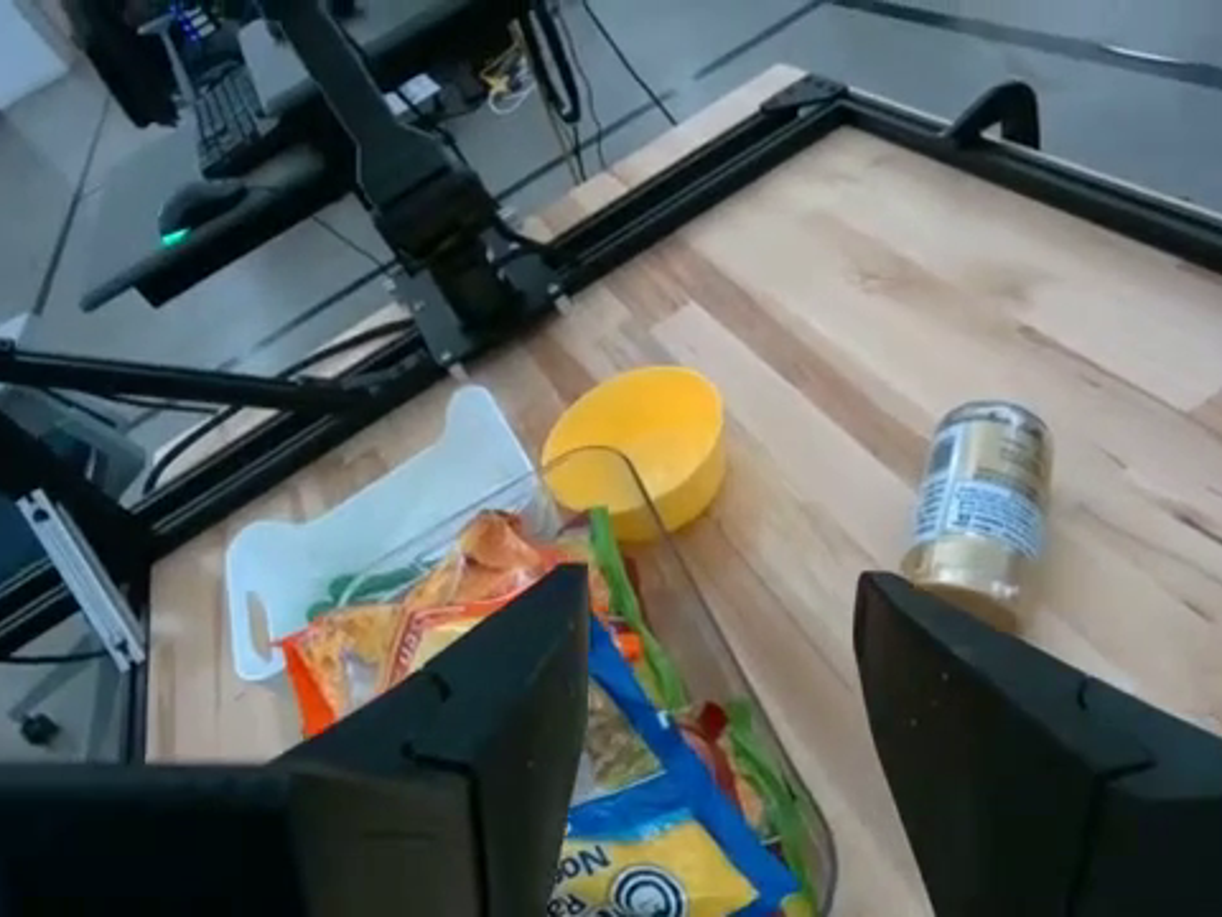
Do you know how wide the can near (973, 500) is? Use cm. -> 5.5 cm
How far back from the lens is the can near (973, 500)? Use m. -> 0.375 m
